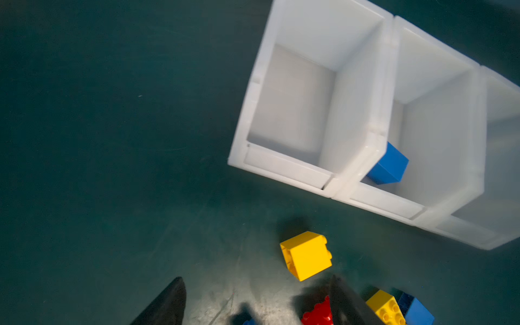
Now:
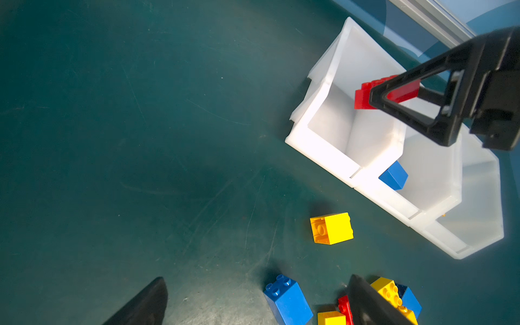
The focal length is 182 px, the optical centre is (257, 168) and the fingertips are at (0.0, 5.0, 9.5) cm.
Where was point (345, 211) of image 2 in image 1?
[321, 231]
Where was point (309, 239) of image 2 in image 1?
[282, 268]
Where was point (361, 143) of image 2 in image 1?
[335, 137]
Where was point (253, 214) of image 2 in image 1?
[206, 258]
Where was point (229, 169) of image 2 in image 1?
[168, 212]
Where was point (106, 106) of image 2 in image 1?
out of view
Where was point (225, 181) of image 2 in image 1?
[164, 227]
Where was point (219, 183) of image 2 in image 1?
[157, 232]
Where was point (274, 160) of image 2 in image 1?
[225, 184]
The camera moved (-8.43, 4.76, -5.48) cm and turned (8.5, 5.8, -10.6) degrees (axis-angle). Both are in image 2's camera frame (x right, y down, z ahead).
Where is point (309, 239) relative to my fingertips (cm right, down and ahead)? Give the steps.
Same point in image 1: (282, 268)
Lens distortion: small
With the camera's turn undone = (282, 268) rotated by (-8.5, -5.8, 10.6) degrees = (242, 308)
Parallax in y = 308 − 239 = 69 px
Pixels from centre = 308 − 168 = 140 px
Depth = (focal length × move down − pixels from centre × move ahead) ÷ parallax = (182 × 4.76 − 140 × (-5.48)) ÷ 69 = (866.32 − (-767.2)) ÷ 69 = 1633.52 ÷ 69 = 23.7 cm
Right of the camera ≈ 6.7 cm
Down from the camera ≈ 8.6 cm
From the fingertips = (right, down, depth) − fingertips = (6.7, 8.6, 23.7) − (0.0, 5.0, 9.5) = (6.7, 3.6, 14.2) cm
Would the fingertips close on that exact spot? no
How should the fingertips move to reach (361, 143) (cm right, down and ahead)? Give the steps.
Same point in image 1: (335, 137)
Lens distortion: small
With the camera's turn undone = (335, 137) rotated by (-8.5, -5.8, 10.6) degrees = (315, 177)
Parallax in x = 315 − 361 = -46 px
Pixels from centre = 315 − 257 = 58 px
Depth = (focal length × move right − pixels from centre × move ahead) ÷ parallax = (182 × (-8.43) − 58 × (-5.48)) ÷ (-46) = (-1534.26 − (-317.84)) ÷ (-46) = -1216.42 ÷ (-46) = 26.4 cm
Right of the camera ≈ 15.1 cm
Down from the camera ≈ -3.4 cm
From the fingertips = (right, down, depth) − fingertips = (15.1, -3.4, 26.4) − (0.0, 5.0, 9.5) = (15.1, -8.4, 16.9) cm
Would the fingertips close on that exact spot? no
